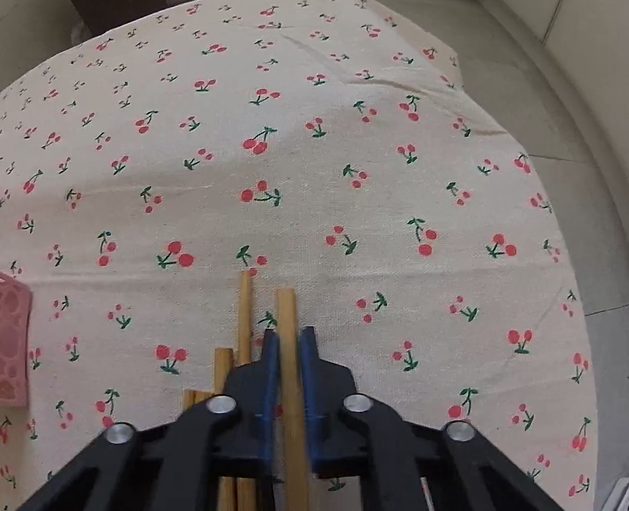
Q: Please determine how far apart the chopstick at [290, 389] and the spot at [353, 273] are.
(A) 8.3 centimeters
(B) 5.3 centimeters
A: B
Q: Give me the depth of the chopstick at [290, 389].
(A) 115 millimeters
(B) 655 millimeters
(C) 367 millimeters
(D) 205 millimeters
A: A
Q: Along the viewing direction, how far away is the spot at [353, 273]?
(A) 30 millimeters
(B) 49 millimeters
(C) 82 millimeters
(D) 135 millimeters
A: D
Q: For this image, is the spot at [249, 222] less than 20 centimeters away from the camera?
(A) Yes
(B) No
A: A
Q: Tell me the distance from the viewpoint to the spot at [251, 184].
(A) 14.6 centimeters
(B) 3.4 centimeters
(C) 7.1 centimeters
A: A
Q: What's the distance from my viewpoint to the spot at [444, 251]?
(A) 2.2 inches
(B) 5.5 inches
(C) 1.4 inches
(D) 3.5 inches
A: B
